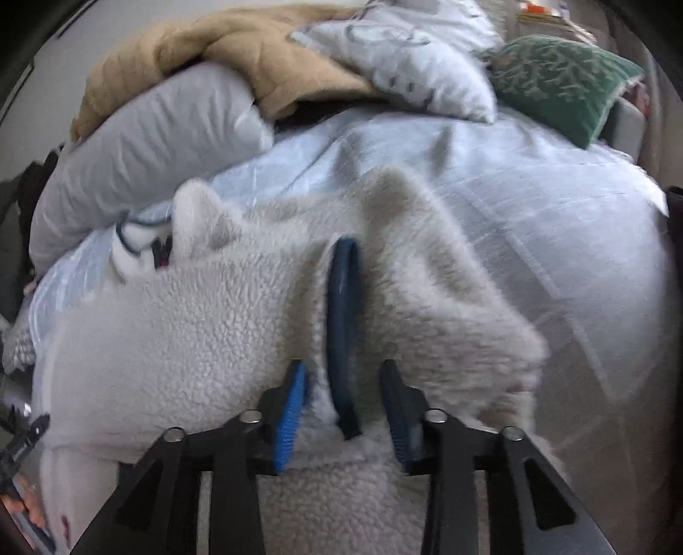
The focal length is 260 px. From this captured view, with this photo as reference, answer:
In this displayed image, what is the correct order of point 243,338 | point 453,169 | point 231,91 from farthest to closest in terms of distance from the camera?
point 231,91, point 453,169, point 243,338

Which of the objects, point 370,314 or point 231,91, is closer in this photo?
point 370,314

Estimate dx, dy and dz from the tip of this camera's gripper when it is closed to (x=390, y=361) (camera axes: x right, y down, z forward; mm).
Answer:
(19, -9, -19)

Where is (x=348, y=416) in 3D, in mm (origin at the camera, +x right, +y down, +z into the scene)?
(2, 51, 106)

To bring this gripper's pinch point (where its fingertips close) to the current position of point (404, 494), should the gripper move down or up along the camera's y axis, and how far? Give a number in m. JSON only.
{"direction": "down", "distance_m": 0.055}

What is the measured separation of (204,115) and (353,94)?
9.69 inches

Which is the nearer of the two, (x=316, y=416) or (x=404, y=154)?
(x=316, y=416)

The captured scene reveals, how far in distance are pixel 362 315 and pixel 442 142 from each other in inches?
9.93

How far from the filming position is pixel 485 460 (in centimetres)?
6.1

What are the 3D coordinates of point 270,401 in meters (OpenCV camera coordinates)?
(-0.026, 0.037, 0.086)

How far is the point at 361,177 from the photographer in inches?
8.26

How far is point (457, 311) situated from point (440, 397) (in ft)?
0.129

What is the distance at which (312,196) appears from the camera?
24.8 cm

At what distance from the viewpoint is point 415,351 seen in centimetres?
11.2

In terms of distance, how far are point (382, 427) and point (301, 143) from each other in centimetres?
38.4

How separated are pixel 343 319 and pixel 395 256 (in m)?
0.050

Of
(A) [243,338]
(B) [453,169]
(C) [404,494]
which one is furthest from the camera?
(B) [453,169]

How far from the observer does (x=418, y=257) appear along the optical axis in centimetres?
14.2

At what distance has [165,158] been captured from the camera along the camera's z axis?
280 millimetres

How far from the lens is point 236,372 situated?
0.407ft

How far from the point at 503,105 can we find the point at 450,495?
23.50 inches

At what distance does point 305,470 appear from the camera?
0.347 feet

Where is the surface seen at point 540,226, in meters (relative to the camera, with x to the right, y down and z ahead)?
(0.138, -0.049, 0.141)

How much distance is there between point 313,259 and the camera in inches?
5.91

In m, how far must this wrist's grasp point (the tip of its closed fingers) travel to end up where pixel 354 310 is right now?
0.030

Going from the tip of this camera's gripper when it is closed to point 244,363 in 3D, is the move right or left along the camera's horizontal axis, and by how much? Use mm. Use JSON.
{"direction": "left", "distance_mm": 52}

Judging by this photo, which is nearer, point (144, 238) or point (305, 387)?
point (305, 387)
